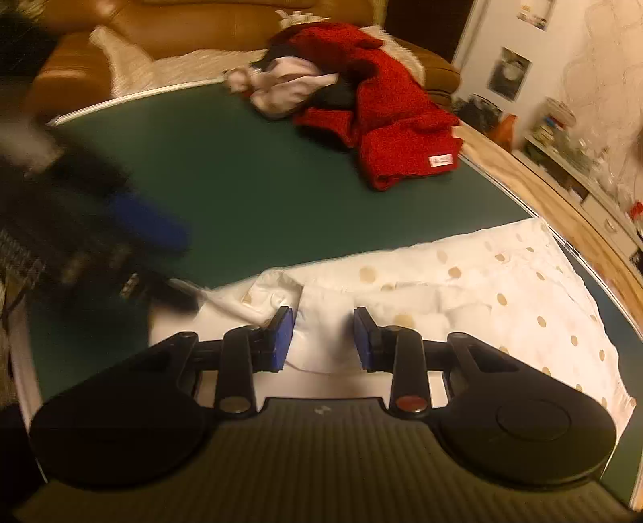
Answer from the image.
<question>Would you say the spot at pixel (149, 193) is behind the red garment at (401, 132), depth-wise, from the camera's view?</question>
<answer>no</answer>
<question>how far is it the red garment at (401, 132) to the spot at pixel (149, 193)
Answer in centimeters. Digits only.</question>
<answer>29.7</answer>
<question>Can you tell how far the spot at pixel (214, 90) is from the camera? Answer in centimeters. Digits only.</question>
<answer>43.5</answer>
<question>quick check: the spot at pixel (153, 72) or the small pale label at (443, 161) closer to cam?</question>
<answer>small pale label at (443, 161)</answer>
